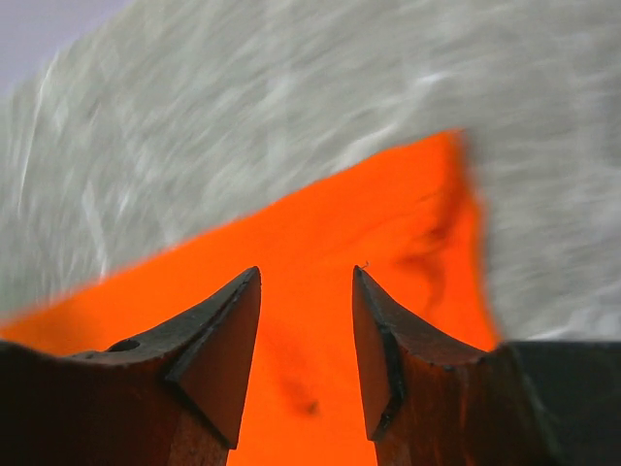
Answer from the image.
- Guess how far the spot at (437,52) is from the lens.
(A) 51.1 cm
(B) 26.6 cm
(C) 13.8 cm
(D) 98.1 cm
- (B)
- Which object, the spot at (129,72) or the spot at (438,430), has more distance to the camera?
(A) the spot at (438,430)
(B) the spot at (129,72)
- (B)
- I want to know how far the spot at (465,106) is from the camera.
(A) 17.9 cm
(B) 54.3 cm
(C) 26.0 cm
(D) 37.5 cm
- (C)
